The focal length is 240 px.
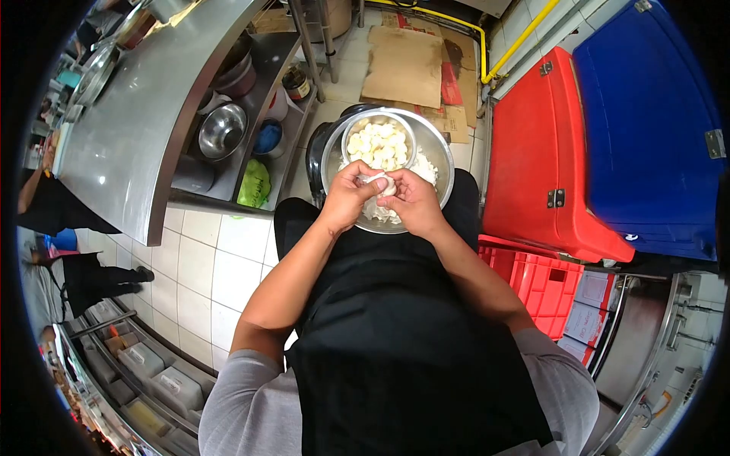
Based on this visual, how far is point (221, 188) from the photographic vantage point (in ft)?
1.758

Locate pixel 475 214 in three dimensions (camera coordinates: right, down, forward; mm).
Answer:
(282, -30, 628)

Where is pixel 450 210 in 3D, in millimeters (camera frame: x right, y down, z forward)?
(185, -37, 570)

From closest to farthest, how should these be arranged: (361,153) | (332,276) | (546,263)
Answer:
(332,276) → (361,153) → (546,263)

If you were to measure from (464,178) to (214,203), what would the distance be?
25.96 inches

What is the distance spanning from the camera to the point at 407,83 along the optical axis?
110.3cm

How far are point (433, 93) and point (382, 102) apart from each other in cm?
29.0

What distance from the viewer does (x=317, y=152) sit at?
0.580 m

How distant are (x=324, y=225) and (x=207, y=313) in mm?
1148

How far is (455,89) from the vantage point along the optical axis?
1.120 m

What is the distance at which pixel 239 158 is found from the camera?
0.551 meters

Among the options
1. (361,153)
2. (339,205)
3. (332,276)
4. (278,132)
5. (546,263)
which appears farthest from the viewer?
(278,132)

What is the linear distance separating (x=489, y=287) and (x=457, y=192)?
28.7cm

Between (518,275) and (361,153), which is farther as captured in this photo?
(518,275)

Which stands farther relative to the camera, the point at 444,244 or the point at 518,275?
the point at 518,275

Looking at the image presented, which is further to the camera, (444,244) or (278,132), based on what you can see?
(278,132)

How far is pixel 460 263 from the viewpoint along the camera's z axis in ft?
1.354

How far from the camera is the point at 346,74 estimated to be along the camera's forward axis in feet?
3.653

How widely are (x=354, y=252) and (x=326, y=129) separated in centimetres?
34.5

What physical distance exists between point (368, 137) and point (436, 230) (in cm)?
28.9

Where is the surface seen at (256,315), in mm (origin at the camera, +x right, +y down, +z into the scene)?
(-201, 152, 335)

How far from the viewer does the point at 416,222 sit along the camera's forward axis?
40.8 cm

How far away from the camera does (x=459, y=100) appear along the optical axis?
111.9 cm
